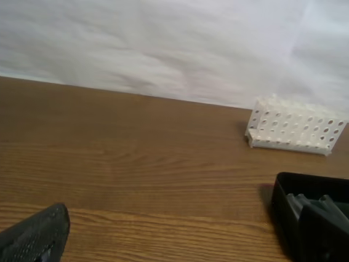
1. By how much should the gripper move forward to bring its tips level with the rack at <295, 127>? Reply in plain English.
In the gripper's forward direction, the gap from the tips to the rack at <295, 127> measures 362 mm.
2. Determine whether the rack at <295, 127> is positioned to the right of the gripper in the frame. (yes/no)
yes
